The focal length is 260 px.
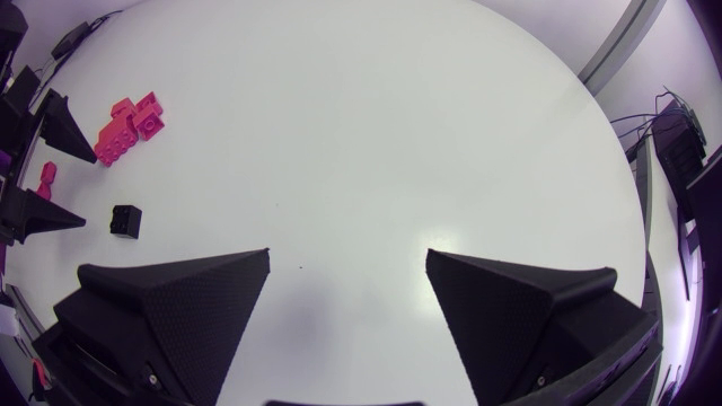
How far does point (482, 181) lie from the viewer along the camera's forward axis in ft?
0.810

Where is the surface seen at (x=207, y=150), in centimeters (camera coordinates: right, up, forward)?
(-15.2, 4.2, 23.8)

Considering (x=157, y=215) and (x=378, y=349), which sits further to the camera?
(x=157, y=215)

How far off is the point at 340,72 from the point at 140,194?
0.276 metres

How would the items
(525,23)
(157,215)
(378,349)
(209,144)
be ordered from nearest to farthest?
(378,349) → (157,215) → (209,144) → (525,23)

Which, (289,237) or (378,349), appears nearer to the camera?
(378,349)

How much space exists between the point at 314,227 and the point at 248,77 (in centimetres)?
21.0

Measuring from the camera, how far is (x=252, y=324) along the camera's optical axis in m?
0.178

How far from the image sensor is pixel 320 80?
286 millimetres

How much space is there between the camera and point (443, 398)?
158mm

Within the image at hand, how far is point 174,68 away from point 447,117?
0.397 m

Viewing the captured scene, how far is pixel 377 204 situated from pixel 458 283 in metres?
0.146

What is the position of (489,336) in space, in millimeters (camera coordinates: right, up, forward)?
(43, -46, 63)

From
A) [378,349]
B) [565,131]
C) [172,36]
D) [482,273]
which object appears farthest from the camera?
[172,36]

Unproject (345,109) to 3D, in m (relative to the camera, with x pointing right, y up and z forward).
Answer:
(-0.006, 0.087, 0.269)

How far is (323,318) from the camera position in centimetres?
18.5

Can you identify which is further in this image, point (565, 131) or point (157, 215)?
point (565, 131)

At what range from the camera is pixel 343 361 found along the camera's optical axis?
0.564ft

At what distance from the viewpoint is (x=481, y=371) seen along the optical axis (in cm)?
6.2

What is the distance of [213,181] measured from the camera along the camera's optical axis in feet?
0.739

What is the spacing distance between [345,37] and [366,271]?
31.4cm

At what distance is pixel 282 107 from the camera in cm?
26.5

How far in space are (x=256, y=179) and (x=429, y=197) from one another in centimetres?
16.2
